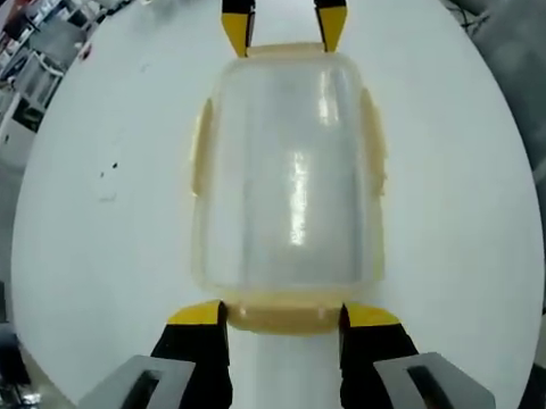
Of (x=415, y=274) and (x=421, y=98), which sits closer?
(x=415, y=274)

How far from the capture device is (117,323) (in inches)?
9.70

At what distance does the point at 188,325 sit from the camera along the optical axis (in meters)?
0.08

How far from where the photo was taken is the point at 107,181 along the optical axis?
31.0 centimetres

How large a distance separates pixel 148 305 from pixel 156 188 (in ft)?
0.47

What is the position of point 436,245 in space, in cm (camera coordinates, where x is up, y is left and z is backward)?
(-4.2, -15.4, -18.9)

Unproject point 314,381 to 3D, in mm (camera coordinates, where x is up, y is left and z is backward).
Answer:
(-170, -37, -184)

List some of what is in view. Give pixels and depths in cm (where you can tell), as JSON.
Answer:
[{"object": "yellow end latch", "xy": [283, 317], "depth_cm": 11.0}, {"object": "white table", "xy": [107, 235], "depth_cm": 28.3}, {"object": "clear container", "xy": [289, 190]}]

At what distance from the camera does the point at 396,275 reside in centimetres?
19.3

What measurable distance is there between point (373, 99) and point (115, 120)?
1.355 feet

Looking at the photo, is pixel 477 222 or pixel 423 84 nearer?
pixel 477 222

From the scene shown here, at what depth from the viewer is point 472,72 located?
21.6 cm

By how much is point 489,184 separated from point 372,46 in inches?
9.33

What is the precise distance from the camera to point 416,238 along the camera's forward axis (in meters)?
0.20

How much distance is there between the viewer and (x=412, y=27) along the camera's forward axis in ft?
0.84

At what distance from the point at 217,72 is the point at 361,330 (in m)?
0.35

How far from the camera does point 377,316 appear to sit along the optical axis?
0.280 ft

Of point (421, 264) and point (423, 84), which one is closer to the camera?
point (421, 264)
